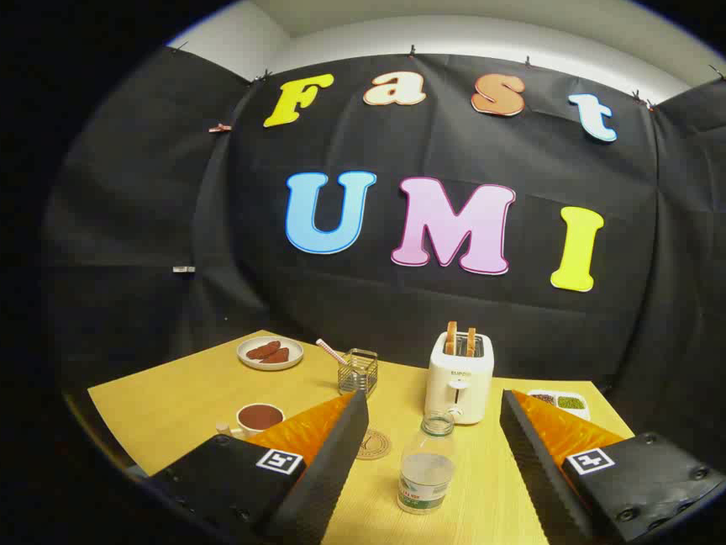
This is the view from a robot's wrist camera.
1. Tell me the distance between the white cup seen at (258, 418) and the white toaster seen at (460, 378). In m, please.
0.355 m
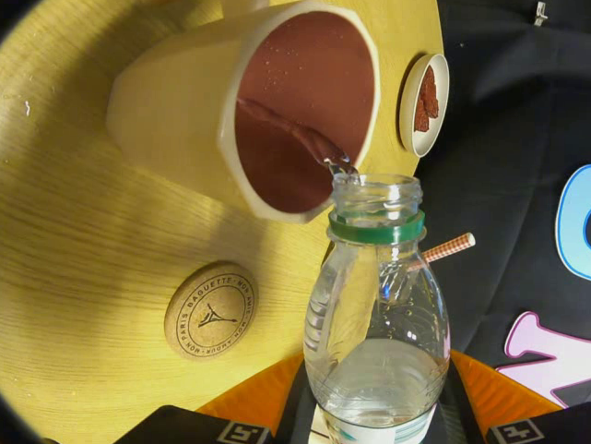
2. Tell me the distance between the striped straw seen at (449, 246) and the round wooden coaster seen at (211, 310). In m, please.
0.222 m
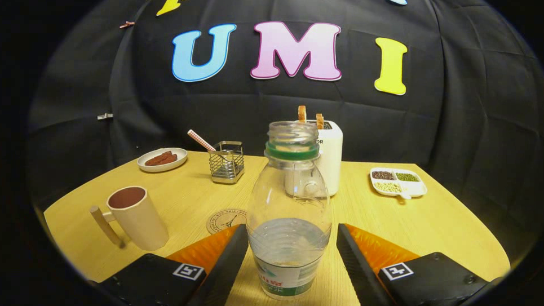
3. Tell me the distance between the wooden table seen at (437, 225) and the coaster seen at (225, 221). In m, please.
0.412 m
